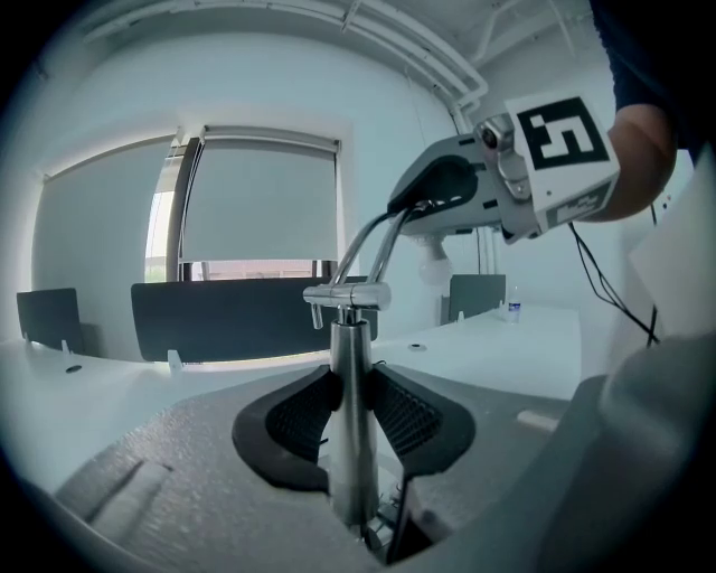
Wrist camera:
The distance between the lens and the spot at pixel [445, 249] is 945mm.
The spot at pixel [368, 177] has a depth from the camera of 718mm.
From where the picture was taken, the spot at pixel [468, 151] is about 109mm away.
The spot at pixel [451, 297] has a depth from the camera of 776mm.
The estimated depth of the spot at pixel [501, 304] from the camera is 1054mm.
In camera coordinates, the spot at pixel [256, 184] has a depth of 643mm.
In this image, the depth of the spot at pixel [223, 368] is roughly 389mm.
